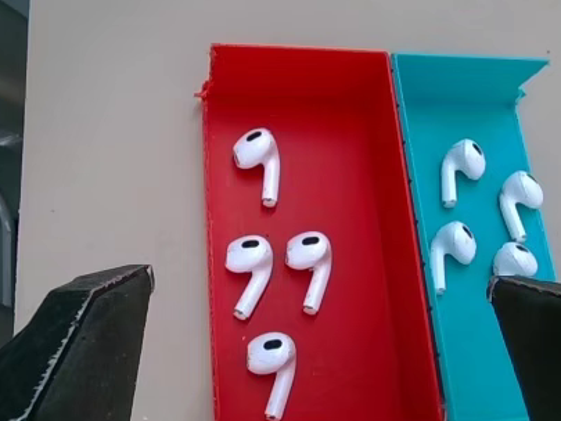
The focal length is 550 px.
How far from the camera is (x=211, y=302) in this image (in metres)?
0.206

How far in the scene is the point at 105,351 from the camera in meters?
0.076

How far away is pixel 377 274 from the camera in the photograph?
0.723 feet

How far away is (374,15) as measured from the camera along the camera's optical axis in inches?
10.78

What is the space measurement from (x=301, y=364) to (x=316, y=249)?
0.142 ft

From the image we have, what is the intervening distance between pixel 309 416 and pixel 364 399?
22 millimetres

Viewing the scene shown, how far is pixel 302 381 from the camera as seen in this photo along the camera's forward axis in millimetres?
199

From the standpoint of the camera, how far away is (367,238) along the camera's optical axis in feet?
0.741

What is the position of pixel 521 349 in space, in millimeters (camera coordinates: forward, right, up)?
(90, 41, -23)

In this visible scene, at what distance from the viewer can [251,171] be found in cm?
22.9

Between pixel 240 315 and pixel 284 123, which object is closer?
pixel 240 315

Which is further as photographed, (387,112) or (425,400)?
(387,112)

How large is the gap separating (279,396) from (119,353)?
11.8cm

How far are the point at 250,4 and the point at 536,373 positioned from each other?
22.4 centimetres

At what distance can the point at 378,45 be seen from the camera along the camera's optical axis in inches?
10.52

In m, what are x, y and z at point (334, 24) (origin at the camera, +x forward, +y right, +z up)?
(0.268, 0.026, 0.088)

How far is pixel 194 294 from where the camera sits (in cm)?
21.0

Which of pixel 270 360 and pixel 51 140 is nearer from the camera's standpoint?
pixel 270 360

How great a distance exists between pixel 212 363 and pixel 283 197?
0.073 metres

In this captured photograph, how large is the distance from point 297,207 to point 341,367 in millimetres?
67

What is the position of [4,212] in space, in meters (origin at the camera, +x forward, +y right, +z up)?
(0.810, -0.405, -0.003)
